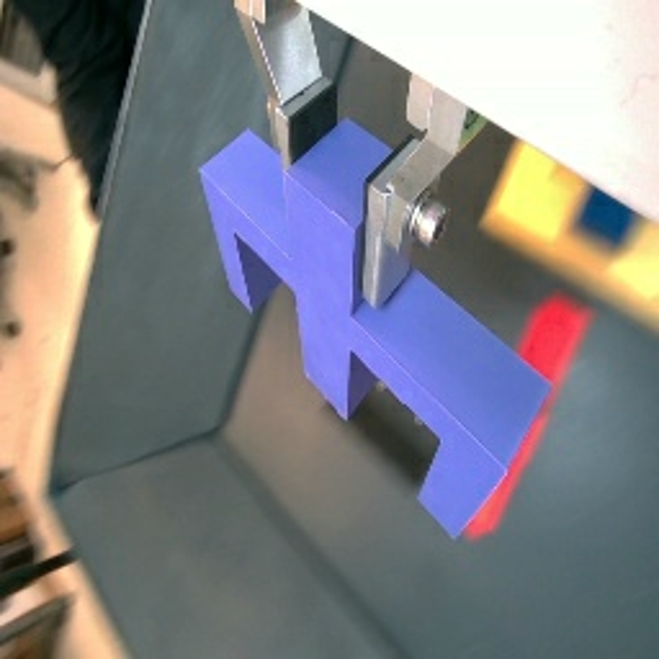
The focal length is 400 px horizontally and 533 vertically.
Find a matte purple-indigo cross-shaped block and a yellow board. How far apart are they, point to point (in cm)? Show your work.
Matte purple-indigo cross-shaped block: pixel (299, 227), depth ~ 14.4 cm
Yellow board: pixel (536, 202), depth ~ 33.0 cm
Gap in the image plane ~ 19.2 cm
Depth gap = 33.0 - 14.4 = 18.6 cm
Straight-line distance = sqrt(gap in the image plane**2 + depth gap**2) = sqrt(19.2**2 + 18.6**2) = 26.7 cm
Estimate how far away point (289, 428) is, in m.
0.518
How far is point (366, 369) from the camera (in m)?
0.186
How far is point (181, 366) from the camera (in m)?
0.541
